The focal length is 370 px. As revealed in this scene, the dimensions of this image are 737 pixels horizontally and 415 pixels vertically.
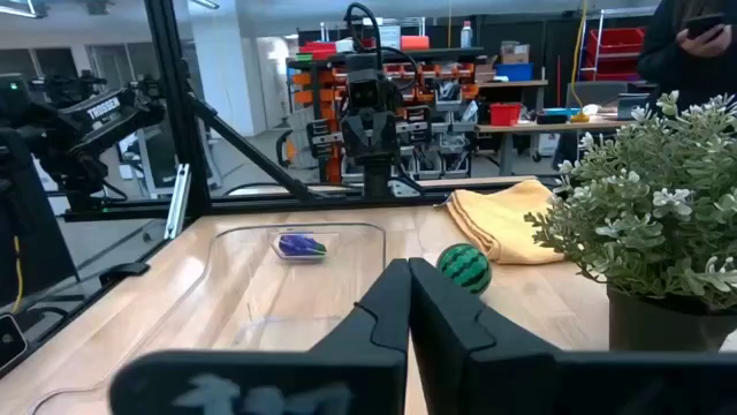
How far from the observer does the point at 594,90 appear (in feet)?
7.916

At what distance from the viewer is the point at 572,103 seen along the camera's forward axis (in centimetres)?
245.9

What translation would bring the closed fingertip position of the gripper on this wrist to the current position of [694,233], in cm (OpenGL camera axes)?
(18.4, 0.3, -11.3)

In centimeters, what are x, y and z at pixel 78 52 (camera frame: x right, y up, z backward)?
(-280.5, 149.6, -355.1)

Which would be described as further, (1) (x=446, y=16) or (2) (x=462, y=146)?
(1) (x=446, y=16)

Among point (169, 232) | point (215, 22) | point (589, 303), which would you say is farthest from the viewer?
point (215, 22)

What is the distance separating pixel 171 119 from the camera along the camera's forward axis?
665mm

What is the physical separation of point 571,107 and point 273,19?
3278 mm

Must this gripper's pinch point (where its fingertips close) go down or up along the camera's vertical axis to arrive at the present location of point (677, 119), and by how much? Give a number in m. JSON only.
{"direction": "up", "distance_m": 0.078}

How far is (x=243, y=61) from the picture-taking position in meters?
4.247

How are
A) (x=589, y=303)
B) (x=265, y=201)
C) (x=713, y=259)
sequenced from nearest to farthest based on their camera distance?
(x=713, y=259)
(x=589, y=303)
(x=265, y=201)

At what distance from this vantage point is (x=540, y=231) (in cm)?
31.7

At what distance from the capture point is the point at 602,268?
0.808 ft

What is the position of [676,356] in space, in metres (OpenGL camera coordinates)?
(0.029, -0.014, -0.034)

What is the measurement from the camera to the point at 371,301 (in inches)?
2.97

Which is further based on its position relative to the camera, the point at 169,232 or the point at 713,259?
the point at 169,232

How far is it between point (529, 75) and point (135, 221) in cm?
360.6

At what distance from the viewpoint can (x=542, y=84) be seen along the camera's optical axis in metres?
3.432

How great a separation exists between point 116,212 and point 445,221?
0.637m

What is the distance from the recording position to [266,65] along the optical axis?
168.84 inches

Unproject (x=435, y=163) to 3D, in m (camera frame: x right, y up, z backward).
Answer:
(0.382, 0.263, -2.182)

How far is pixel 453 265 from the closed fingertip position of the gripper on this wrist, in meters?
0.311

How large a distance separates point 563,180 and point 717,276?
13.5cm

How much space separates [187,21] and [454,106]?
3.647 meters

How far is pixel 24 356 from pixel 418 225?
1.667 feet

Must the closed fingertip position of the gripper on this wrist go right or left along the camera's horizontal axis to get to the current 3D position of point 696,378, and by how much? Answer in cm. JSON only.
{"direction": "right", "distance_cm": 2.0}

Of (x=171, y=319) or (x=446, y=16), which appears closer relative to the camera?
(x=171, y=319)
